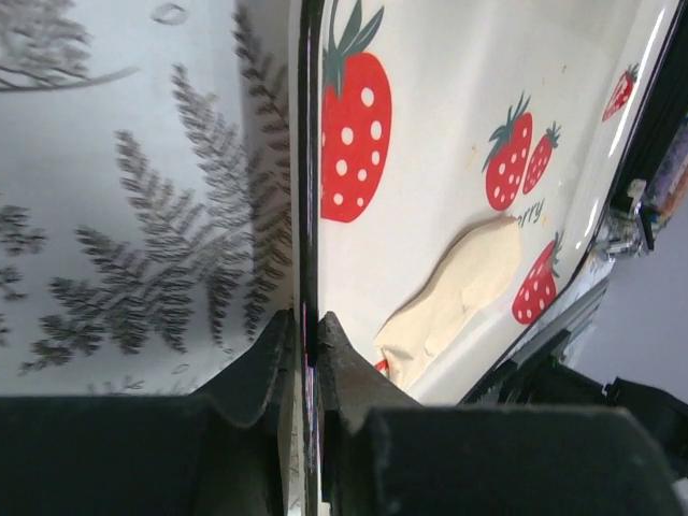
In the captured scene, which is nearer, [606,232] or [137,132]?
[137,132]

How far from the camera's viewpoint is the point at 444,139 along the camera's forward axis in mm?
183

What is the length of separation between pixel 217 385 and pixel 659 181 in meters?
0.447

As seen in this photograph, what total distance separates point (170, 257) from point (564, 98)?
0.244 m

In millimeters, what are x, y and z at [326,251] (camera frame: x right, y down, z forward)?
(-6, -2, 152)

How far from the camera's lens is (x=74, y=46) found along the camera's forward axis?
0.077 meters

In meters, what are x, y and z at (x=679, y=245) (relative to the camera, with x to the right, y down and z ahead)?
(0.473, -0.017, 0.683)

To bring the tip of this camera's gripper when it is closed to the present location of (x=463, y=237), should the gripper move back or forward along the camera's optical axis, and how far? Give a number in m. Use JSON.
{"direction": "forward", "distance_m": 0.085}

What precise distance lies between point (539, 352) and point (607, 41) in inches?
13.06

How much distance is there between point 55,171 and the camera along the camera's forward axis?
0.082 m

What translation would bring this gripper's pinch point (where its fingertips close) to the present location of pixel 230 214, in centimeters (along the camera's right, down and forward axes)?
(-1.6, -3.2, -3.0)

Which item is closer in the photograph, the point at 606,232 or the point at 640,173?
the point at 640,173

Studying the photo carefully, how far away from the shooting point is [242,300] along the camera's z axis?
0.134 m

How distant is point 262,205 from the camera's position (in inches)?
4.94

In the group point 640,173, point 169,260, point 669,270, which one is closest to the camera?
point 169,260

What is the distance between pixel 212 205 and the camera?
113 millimetres

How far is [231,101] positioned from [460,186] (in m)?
0.128

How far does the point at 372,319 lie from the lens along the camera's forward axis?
194 mm

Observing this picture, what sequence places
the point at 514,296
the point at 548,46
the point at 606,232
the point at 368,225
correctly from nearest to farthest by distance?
the point at 368,225 → the point at 548,46 → the point at 514,296 → the point at 606,232

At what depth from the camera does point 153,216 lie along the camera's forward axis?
0.333 feet

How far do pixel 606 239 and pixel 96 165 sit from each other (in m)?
0.536

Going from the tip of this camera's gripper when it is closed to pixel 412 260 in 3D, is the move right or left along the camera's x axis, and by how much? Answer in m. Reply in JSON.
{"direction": "right", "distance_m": 0.042}

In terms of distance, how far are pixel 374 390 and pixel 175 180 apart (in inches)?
2.49

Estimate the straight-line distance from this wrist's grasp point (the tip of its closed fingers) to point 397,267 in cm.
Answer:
5.8

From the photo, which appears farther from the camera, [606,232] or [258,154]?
[606,232]

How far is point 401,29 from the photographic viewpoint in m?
0.140

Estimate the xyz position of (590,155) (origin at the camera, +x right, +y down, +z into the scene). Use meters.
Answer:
(0.180, -0.075, 0.351)
